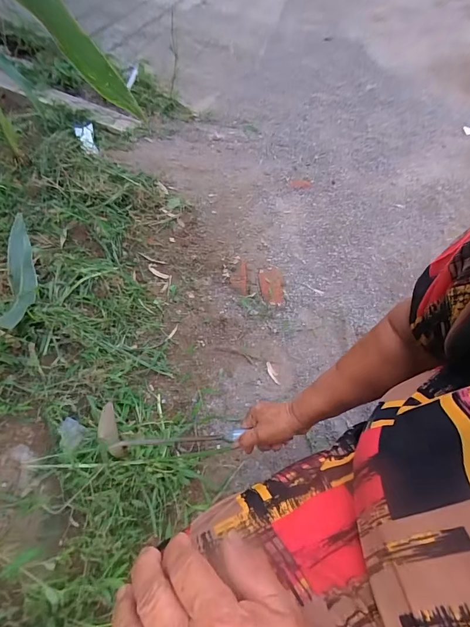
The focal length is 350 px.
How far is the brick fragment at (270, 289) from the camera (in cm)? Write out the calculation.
Edges: (272, 268), (272, 305)
Physical size: about 9.5 cm
Size in the image = 305 - 268 = 37 px
Distance = focal length * physical size / size in the image = 350 * 9.5 / 37 = 89.9 cm
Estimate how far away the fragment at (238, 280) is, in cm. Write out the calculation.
Edges: (241, 260), (242, 295)
Physical size: about 9.0 cm
Size in the image = sqrt((242 - 241)^2 + (295 - 260)^2) = 35 px
Distance = focal length * physical size / size in the image = 350 * 9.0 / 35 = 90.0 cm
